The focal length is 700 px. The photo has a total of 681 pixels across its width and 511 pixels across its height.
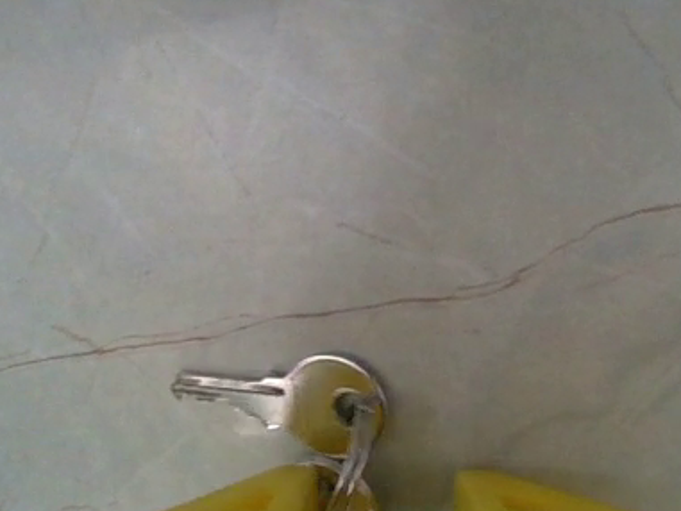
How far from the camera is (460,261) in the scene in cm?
8.3

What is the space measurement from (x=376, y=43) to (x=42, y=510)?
0.090 m

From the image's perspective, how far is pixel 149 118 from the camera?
0.295ft

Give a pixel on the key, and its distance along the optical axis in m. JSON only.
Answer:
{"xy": [258, 392], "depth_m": 0.097}

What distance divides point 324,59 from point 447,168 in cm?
1.9

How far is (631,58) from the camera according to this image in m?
0.071

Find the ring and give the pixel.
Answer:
(354, 422)

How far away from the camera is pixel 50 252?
0.100 metres

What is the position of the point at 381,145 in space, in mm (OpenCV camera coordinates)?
(5, -13, 82)

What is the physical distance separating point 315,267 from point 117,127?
3.2 centimetres

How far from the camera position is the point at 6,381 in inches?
4.31

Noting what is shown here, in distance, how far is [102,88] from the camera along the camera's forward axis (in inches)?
3.57

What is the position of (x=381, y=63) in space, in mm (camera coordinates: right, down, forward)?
(5, -22, 79)

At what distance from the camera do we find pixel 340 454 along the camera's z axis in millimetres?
95

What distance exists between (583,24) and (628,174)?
0.66 inches

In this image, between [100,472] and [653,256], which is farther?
[100,472]

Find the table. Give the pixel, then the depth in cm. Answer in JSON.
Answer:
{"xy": [669, 74], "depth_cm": 7.1}

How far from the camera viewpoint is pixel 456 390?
0.088 metres

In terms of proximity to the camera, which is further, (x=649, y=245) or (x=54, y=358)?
(x=54, y=358)
